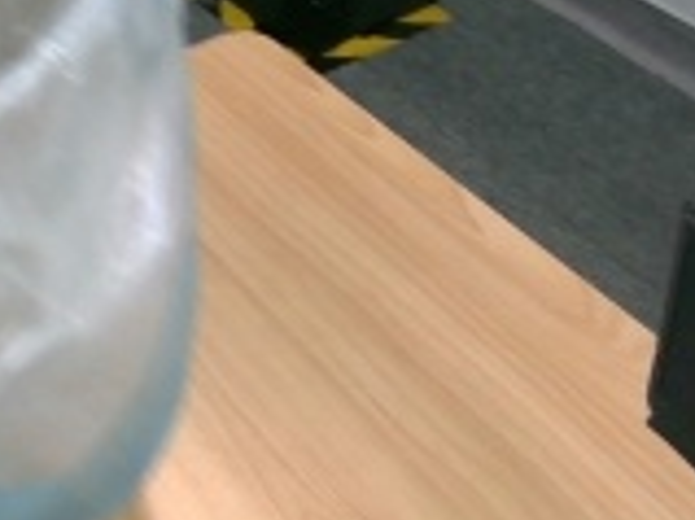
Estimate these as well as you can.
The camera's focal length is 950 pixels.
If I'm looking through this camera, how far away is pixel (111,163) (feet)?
0.7
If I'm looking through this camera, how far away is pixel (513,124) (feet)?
4.9
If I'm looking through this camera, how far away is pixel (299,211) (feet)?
1.6
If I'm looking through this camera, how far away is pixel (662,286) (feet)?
4.3
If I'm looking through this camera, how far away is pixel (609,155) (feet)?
4.8
